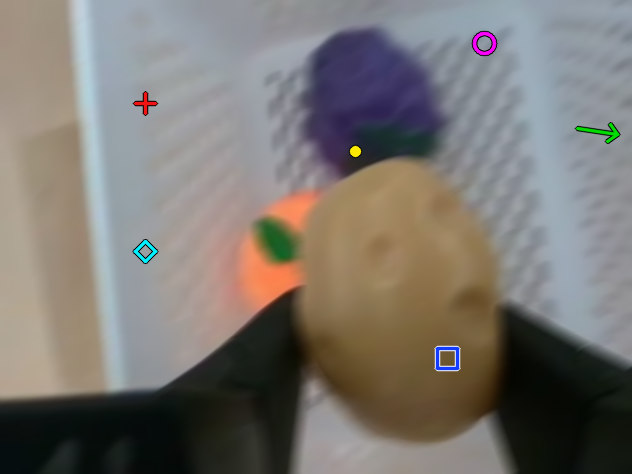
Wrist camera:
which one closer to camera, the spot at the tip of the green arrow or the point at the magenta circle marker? spot at the tip of the green arrow
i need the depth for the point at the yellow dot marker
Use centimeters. 14.3
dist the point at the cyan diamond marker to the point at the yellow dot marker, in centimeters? 7.1
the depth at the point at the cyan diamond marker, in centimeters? 11.8
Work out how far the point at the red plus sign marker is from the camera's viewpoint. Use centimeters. 12.6
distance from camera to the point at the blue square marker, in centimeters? 7.6
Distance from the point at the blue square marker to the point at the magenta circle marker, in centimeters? 14.5
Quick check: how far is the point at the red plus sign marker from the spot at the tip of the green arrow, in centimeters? 14.1
